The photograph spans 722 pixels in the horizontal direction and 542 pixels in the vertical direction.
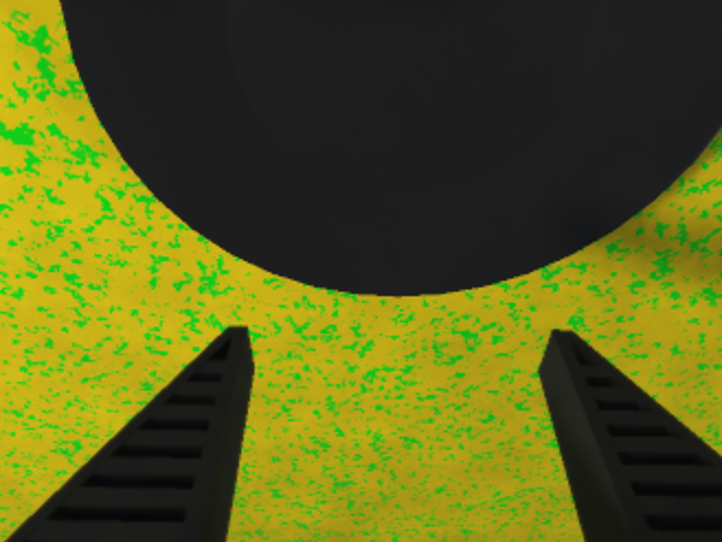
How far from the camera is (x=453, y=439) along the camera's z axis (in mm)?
440

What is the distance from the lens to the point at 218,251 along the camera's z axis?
0.29 m

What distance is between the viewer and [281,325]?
1.112ft

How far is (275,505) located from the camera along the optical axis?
0.52 meters

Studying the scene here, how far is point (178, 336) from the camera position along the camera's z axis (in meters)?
0.34

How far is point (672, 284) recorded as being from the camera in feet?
1.05

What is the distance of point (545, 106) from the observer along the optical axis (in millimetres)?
230

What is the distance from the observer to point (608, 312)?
0.34 meters
